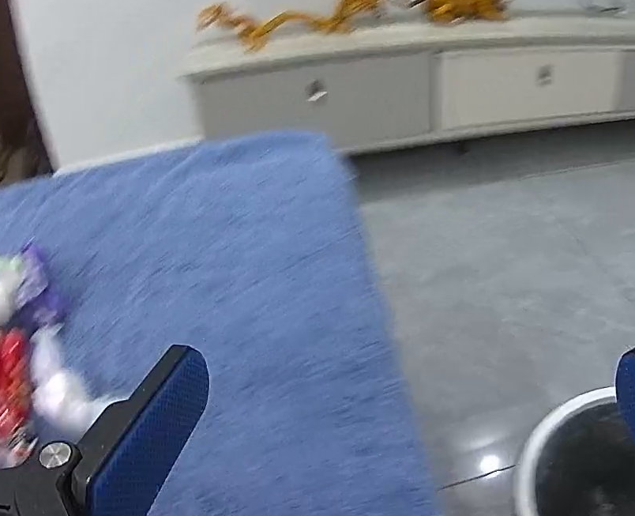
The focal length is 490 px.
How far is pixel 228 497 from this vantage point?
8.84 inches

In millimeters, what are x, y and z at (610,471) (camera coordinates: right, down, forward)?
(346, 279, 483)

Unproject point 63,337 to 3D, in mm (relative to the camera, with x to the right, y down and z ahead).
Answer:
(-196, 62, 332)

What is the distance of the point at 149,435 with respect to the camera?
89 millimetres

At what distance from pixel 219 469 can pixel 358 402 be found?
85 mm

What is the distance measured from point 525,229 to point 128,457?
1158 mm

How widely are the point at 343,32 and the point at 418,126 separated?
33.2cm

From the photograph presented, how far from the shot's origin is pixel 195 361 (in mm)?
114

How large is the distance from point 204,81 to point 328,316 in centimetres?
95.6

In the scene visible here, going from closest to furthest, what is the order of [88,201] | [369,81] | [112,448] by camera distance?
[112,448], [88,201], [369,81]

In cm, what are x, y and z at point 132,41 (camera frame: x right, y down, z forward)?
(-59.2, -63.0, 130.4)

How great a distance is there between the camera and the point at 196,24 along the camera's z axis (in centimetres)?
129.5

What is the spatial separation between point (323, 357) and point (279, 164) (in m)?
0.250

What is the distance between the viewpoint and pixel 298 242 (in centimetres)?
37.8

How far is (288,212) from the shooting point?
1.356ft

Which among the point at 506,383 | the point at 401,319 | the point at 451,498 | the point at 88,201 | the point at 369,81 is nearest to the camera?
the point at 88,201

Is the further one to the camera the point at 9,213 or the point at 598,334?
the point at 598,334

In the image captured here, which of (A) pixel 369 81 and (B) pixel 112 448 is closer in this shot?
(B) pixel 112 448

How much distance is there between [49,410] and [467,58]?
1207 mm

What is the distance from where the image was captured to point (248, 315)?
1.067 feet

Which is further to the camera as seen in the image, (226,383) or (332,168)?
(332,168)

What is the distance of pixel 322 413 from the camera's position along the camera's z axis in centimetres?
25.7

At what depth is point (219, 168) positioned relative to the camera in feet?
1.620
